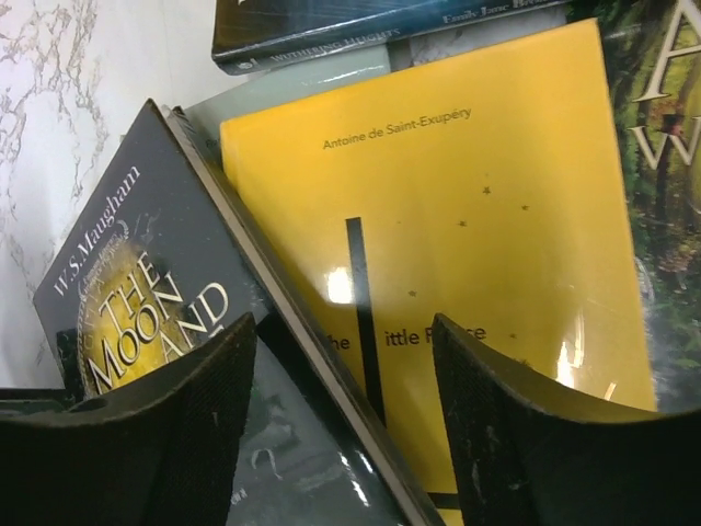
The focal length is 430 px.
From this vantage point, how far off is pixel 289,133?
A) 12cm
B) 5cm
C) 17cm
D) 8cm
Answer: C) 17cm
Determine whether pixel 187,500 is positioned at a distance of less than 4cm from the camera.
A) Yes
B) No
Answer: B) No
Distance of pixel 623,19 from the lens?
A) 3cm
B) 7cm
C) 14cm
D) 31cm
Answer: C) 14cm
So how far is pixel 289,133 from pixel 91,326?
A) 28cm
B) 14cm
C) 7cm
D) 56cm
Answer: B) 14cm
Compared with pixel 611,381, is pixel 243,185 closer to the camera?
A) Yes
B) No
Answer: B) No
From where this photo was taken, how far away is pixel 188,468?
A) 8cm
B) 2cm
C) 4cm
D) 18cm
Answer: A) 8cm
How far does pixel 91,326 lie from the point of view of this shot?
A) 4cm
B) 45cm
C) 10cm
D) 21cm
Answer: D) 21cm
